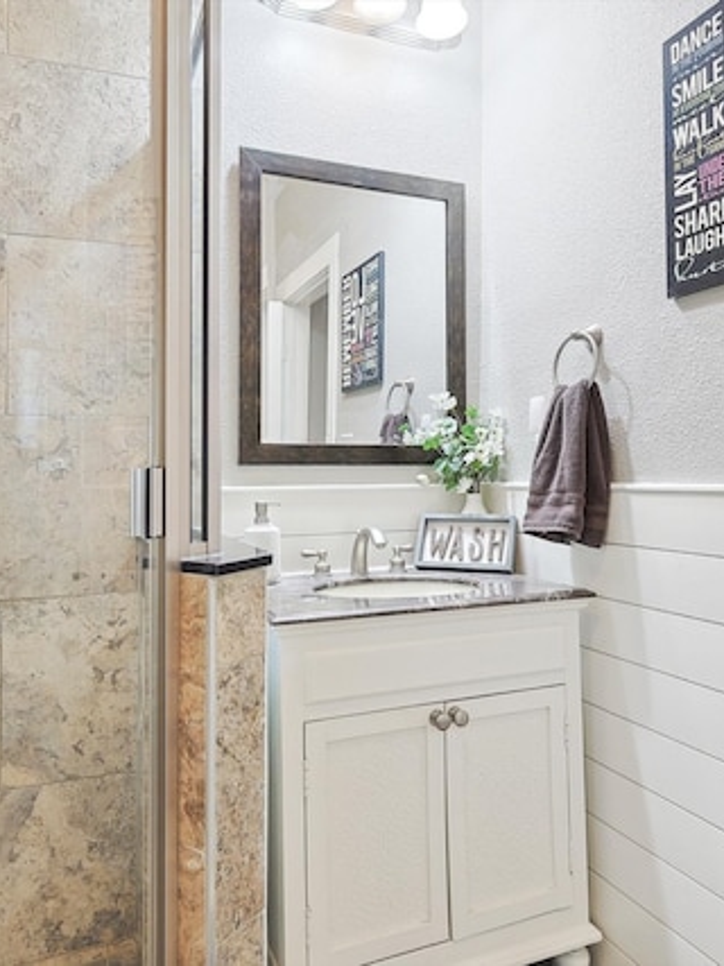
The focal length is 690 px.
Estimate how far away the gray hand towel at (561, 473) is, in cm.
147.4
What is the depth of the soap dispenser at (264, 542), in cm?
162.6
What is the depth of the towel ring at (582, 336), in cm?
152.4
